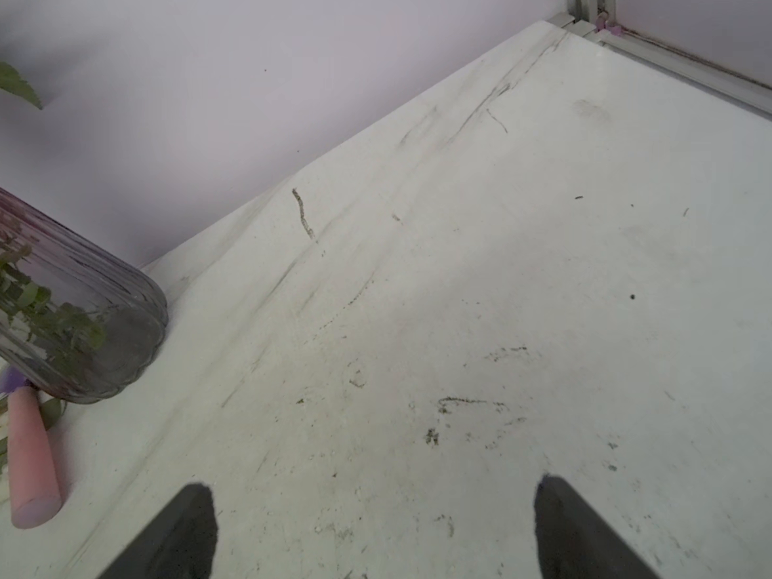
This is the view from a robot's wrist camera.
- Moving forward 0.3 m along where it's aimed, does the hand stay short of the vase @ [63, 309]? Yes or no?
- no
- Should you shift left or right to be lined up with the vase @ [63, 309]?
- Left, no doubt.
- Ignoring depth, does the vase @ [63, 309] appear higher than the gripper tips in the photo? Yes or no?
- Yes.
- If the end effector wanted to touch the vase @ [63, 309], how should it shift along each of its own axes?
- Move 0.198 m left, 0.077 m down and 0.184 m forward.
